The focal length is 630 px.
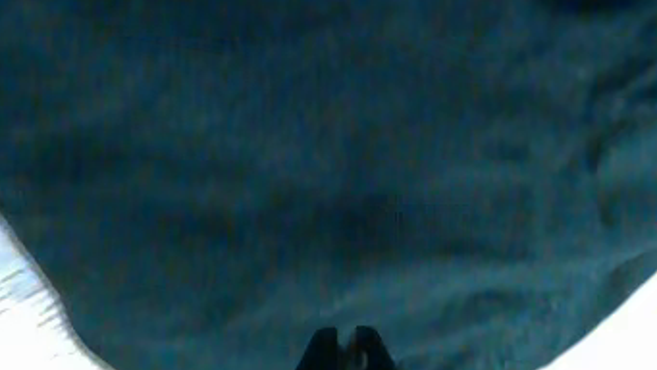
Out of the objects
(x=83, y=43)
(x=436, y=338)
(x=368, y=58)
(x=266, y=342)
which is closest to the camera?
(x=83, y=43)

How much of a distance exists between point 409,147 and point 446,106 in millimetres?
14

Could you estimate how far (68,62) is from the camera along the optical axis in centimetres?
12.0

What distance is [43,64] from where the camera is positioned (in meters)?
0.12

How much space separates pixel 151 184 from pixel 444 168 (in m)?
0.07

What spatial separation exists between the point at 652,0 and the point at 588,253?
77mm

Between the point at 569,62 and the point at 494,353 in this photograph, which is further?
the point at 494,353

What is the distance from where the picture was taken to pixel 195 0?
123 mm

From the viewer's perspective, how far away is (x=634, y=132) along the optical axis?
0.18 metres

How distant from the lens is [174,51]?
12.6 cm

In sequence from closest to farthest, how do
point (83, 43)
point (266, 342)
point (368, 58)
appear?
point (83, 43), point (368, 58), point (266, 342)

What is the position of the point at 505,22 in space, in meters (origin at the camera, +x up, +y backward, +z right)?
(0.041, -0.152, 0.044)

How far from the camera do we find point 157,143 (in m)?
0.14

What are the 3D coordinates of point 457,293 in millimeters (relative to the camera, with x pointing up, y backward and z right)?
(-32, -184, 38)

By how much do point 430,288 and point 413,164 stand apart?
3.8 centimetres

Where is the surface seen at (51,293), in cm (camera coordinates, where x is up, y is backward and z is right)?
(-2.5, -15.1, -6.5)

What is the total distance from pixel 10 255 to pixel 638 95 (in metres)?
0.17

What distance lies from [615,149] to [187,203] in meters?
0.12

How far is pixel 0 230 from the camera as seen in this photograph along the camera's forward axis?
13.9 centimetres

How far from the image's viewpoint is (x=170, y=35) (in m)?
0.12

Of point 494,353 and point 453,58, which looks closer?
point 453,58

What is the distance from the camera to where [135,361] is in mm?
164
